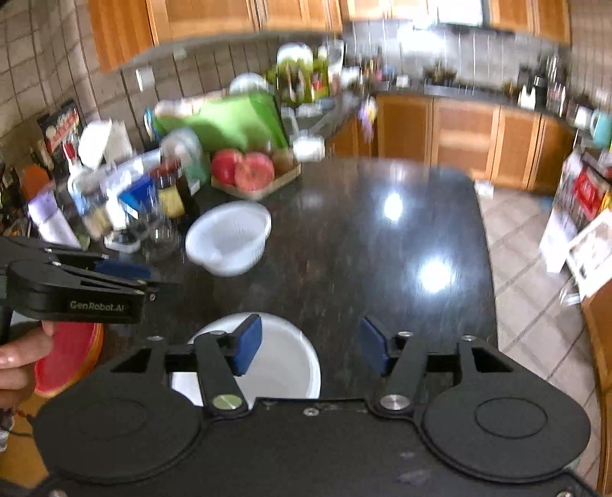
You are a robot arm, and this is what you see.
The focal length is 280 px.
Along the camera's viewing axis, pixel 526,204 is 1996 millimeters out.
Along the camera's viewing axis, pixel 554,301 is 1269 millimeters out.
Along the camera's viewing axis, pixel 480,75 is 2020 millimeters out.
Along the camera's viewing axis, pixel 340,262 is 386 millimeters out.
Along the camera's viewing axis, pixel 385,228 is 429 millimeters out.
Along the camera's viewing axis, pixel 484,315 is 286 millimeters out.
